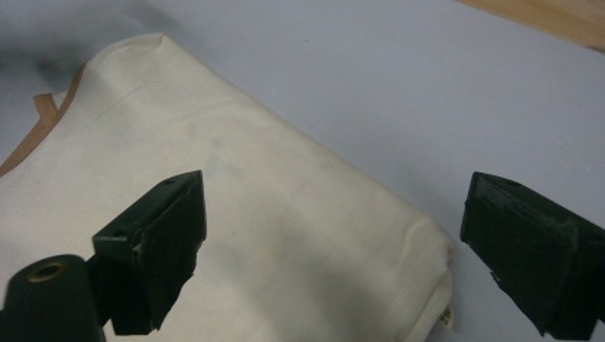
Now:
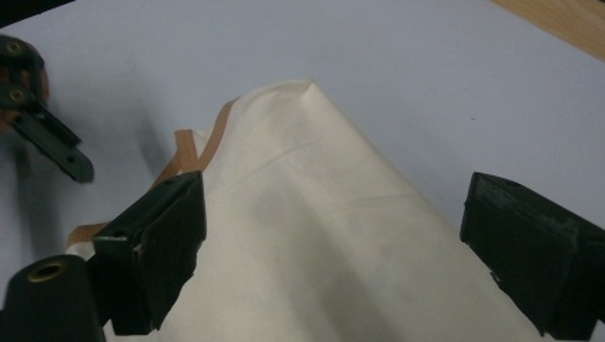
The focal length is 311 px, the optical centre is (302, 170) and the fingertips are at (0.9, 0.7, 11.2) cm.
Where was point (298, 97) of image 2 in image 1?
[152, 49]
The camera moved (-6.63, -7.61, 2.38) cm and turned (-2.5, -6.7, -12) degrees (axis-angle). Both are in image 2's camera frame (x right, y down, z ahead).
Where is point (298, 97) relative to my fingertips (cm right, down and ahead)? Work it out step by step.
In image 1: (152, 49)
Lens distortion: small
Without the rotation = (152, 49) rotated by (2.5, 6.7, 12) degrees = (220, 14)
Parallax in y = 14 - 97 = -83 px
Pixels from centre = 14 - 170 = -156 px
Depth = (focal length * move down - pixels from centre * move ahead) / parallax = (311 * (-7.61) - (-156) * 2.38) / (-83) = (-2366.71 - (-371.28)) / (-83) = -1995.43 / (-83) = 24.0 cm
Right of the camera = (x - centre x) * depth / focal length = (298 - 302) * 24.0 / 311 = -0.3 cm
Down from the camera = (y - centre y) * depth / focal length = (97 - 170) * 24.0 / 311 = -5.6 cm
From the fingertips = (right, down, depth) - fingertips = (-0.3, -5.6, 24.0) - (0.9, 0.7, 11.2) = (-1.2, -6.3, 12.8) cm
Between the fingers? no
